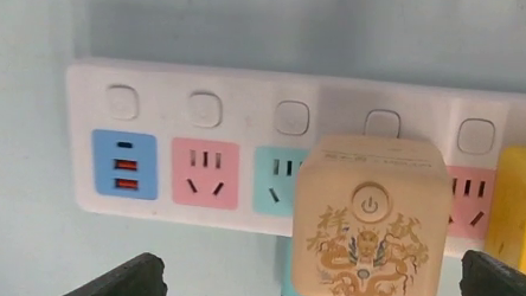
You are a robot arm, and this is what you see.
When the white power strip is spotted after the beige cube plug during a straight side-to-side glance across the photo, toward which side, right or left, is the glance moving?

Left.

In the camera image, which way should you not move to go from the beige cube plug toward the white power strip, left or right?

Right.

